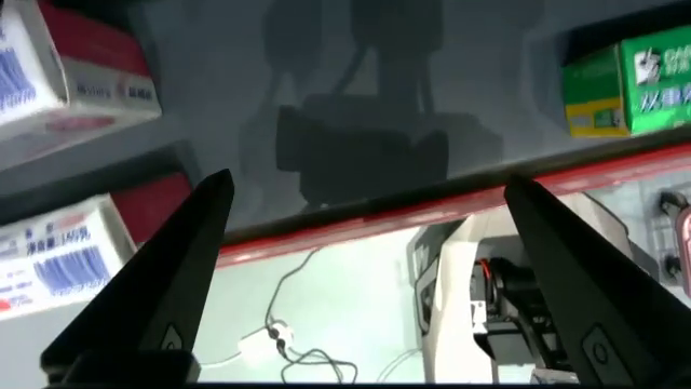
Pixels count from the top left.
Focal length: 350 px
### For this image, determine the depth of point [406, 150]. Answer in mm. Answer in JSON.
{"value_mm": 177}

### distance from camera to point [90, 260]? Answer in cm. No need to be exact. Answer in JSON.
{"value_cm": 15}

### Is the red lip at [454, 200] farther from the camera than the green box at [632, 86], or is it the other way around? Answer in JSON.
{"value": "red lip"}

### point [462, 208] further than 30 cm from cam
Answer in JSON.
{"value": false}

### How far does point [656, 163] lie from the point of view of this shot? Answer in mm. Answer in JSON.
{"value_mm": 165}

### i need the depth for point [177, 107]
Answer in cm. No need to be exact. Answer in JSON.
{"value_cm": 19}

